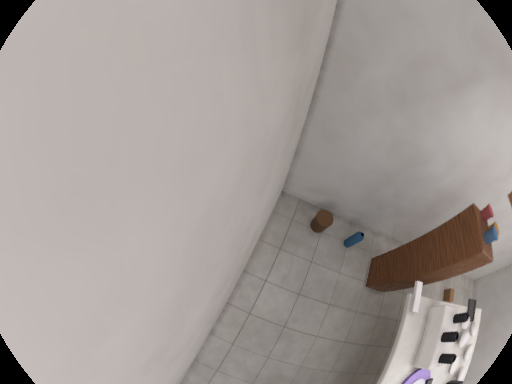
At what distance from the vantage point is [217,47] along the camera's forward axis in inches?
3.35

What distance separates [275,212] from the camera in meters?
1.62

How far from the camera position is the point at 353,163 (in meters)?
1.09

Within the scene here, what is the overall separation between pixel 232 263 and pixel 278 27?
614mm

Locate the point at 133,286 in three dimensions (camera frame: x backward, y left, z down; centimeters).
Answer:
(-9.9, 9.4, 7.3)

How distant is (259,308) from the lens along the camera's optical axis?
116.7 cm

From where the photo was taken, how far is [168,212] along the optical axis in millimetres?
120

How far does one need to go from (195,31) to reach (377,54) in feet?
3.06

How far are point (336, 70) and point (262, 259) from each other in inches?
55.63

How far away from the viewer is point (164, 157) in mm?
94

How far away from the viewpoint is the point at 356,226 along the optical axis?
157.9 centimetres

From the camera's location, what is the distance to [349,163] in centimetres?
111.1

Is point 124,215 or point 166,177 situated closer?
point 124,215

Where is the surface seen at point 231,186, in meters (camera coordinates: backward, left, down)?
(-0.237, 0.033, -0.007)

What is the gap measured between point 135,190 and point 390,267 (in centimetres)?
162.7

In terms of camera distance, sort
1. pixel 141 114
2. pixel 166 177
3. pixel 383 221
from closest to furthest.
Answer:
pixel 141 114, pixel 166 177, pixel 383 221

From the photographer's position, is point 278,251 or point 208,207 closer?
point 208,207

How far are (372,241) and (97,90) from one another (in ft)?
6.57

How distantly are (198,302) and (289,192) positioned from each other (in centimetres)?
148.1

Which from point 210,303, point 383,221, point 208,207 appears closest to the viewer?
point 208,207

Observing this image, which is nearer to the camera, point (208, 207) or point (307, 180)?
point (208, 207)

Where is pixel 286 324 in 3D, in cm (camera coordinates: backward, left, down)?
(-110.0, -24.0, 104.2)

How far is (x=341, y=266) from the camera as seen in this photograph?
1.36 metres
